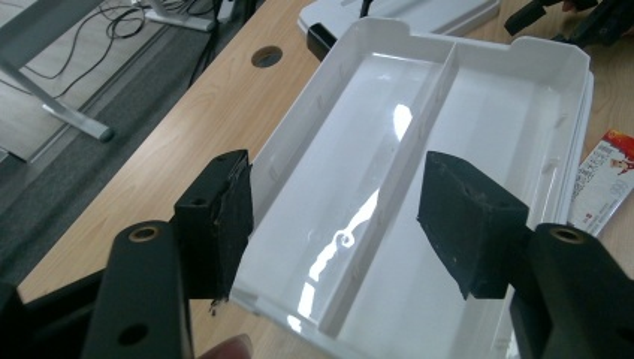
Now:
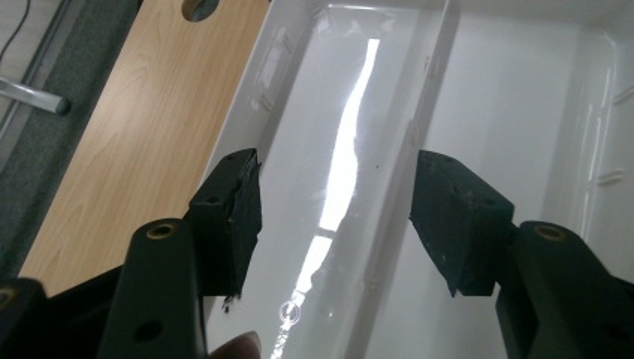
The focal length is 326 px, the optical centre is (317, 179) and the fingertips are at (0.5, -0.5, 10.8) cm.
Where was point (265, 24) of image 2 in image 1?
[327, 57]
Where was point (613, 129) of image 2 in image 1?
[553, 140]
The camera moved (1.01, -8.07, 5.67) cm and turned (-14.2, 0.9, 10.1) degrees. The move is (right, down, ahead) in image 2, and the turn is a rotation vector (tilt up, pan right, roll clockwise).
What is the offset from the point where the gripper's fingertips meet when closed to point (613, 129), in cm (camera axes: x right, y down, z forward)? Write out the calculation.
Same point in image 1: (553, 140)
Lens distortion: small
Corrected for the turn = (553, 140) rotated by (14.2, -0.9, -10.1) degrees = (545, 10)
Disparity in y = 10 - 129 = -119 px
Pixels from centre = 10 - 179 = -169 px
Depth = (focal length × move down - pixels from centre × move ahead) / disparity = (326 × (-8.07) - (-169) × 5.67) / (-119) = (-2630.82 - (-958.23)) / (-119) = -1672.59 / (-119) = 14.1 cm
Right of the camera ≈ 13.0 cm
Down from the camera ≈ -2.2 cm
Offset = (right, down, depth) - fingertips = (13.0, -2.2, 14.1) - (0.5, -0.5, 10.8) = (12.5, -1.7, 3.3) cm
Between the fingers? no
